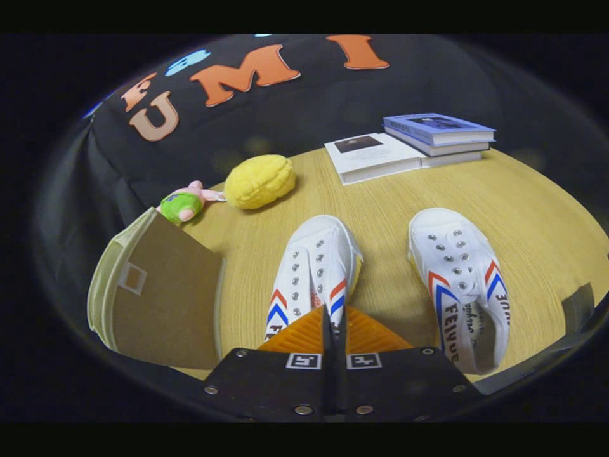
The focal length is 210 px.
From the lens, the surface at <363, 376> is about 0.054m away.
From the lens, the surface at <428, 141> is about 0.312m away.
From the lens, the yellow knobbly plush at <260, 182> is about 0.356m away.
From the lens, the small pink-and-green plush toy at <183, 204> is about 0.469m away.
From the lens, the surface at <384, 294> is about 0.191m away.
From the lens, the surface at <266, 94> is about 0.582m away.
